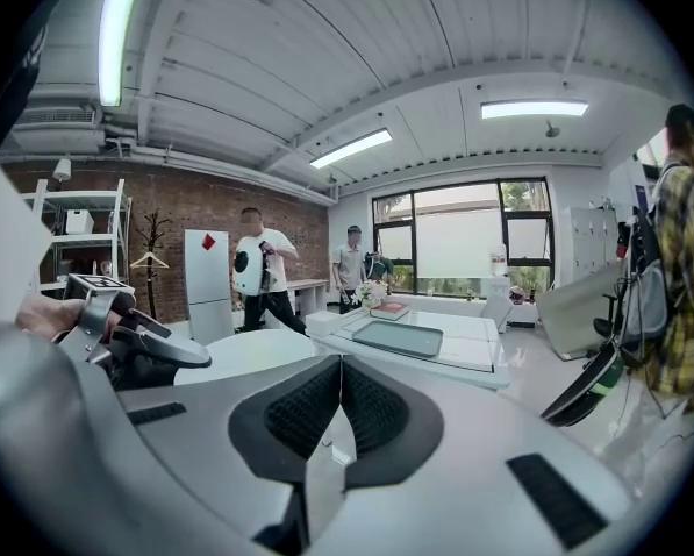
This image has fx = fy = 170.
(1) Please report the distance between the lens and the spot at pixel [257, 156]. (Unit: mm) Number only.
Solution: 2473
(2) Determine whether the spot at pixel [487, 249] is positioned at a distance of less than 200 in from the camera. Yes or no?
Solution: yes
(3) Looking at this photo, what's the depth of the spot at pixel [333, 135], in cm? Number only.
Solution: 210.9
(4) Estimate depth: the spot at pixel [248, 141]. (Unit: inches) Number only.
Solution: 80.0
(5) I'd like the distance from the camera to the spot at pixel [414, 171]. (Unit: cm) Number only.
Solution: 298.3
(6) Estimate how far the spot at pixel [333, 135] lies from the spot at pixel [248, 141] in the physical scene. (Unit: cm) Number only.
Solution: 130.8
